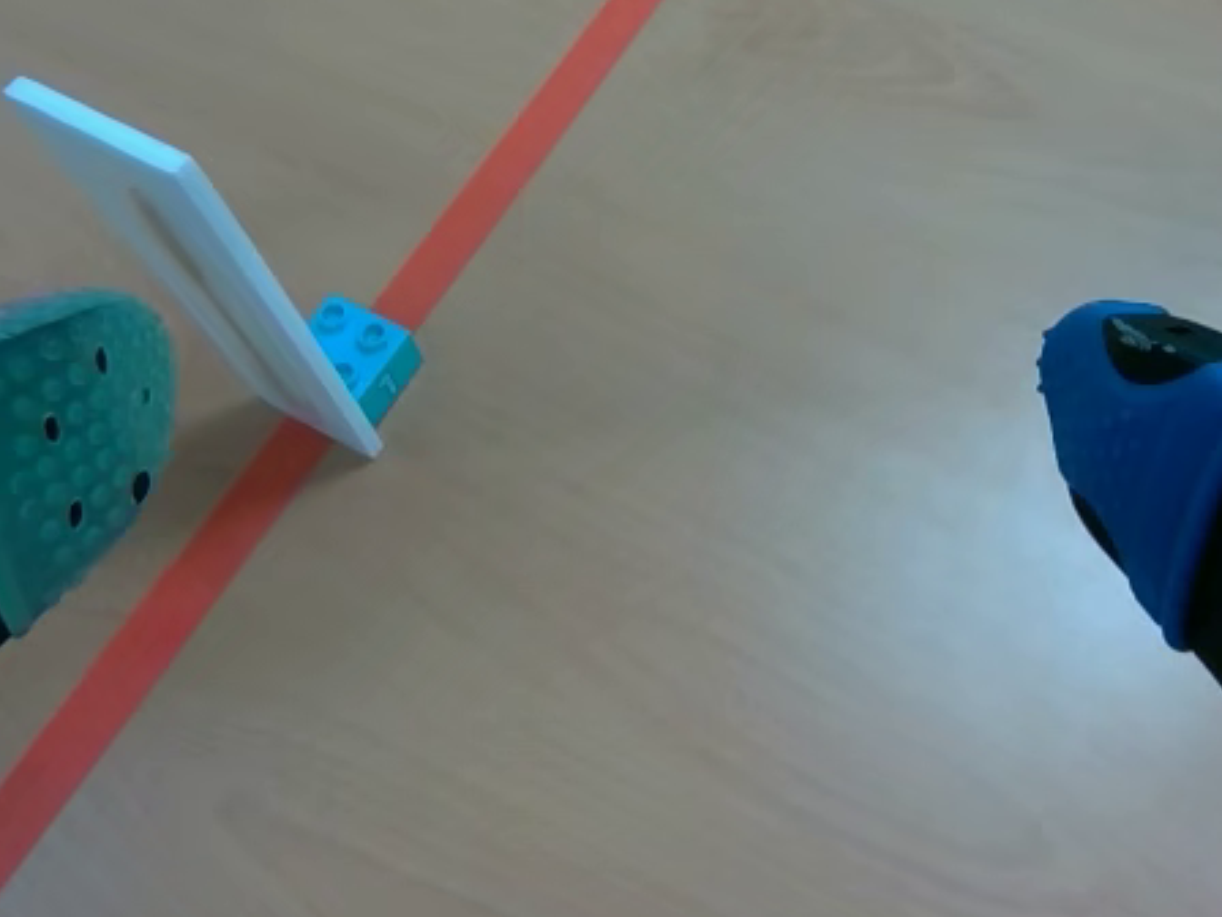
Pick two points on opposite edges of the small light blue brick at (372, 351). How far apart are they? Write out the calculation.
True size ≈ 3.8 cm
Endpoints: (334, 296), (399, 390)
Size in pixels = √((399 − 334)² + (390 − 296)²) = 114 px
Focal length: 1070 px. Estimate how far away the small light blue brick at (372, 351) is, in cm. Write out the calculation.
Depth = focal length × true size ÷ size in pixels = 1070 × 3.8 ÷ 114 = 35.7 cm
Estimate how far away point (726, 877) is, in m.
0.284
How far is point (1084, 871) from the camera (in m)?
0.282
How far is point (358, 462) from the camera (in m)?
0.346
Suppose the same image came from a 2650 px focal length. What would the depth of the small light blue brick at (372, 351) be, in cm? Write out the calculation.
Depth = focal length × true size ÷ size in pixels = 2650 × 3.8 ÷ 114 = 88.3 cm
